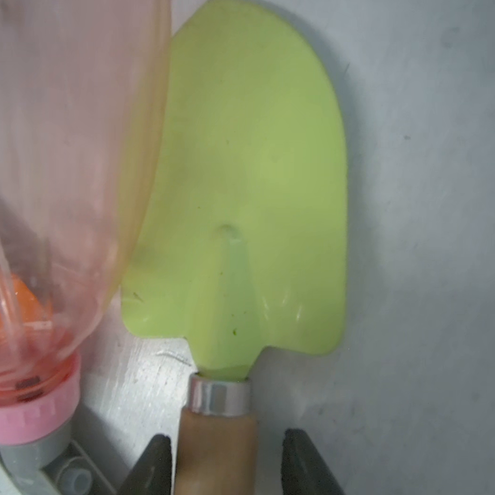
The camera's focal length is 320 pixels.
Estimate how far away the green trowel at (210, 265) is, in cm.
9.4
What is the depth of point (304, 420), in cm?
9.4
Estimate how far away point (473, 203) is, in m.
0.079
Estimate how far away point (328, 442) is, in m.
0.092
